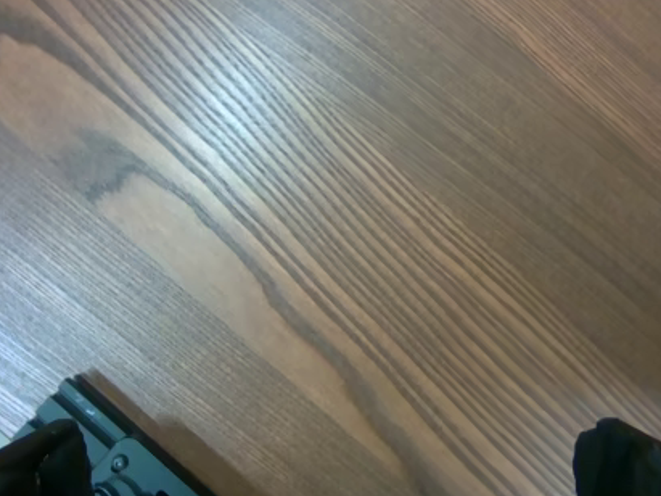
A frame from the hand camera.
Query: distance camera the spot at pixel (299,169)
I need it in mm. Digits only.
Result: 349
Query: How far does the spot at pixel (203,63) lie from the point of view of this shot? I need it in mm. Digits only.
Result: 356
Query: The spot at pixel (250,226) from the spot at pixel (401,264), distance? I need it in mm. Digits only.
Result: 102
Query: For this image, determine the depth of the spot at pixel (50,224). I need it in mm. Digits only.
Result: 341
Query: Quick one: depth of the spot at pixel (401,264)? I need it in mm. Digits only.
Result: 343
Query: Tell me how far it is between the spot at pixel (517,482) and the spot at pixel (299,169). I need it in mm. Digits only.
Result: 247
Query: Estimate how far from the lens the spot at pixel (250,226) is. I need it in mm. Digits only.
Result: 344
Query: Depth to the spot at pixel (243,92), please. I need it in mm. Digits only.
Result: 354
